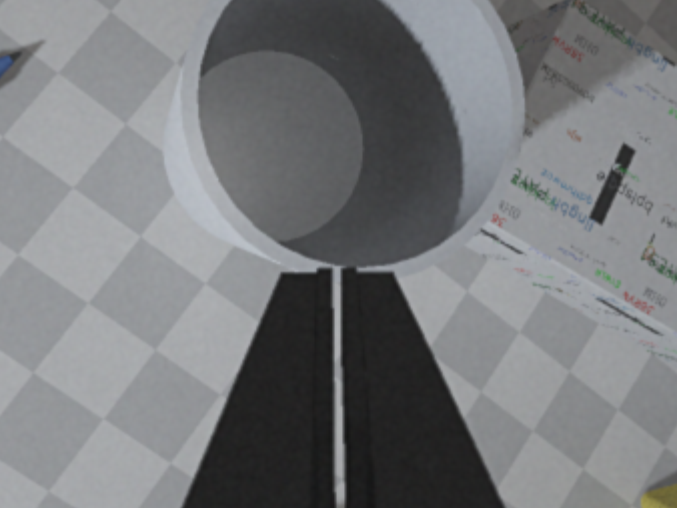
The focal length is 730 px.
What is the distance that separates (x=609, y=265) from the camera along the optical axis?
220 millimetres

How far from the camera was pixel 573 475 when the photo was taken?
0.28m

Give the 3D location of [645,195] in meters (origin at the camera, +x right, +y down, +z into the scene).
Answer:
(0.094, -0.018, 0.222)

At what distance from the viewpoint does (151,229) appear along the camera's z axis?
0.24 metres

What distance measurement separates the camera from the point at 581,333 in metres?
0.28

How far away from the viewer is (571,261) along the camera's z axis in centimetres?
21.7

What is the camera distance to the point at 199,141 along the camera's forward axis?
132mm

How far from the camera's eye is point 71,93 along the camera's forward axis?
22.7 centimetres

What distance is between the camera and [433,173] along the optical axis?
18.3cm
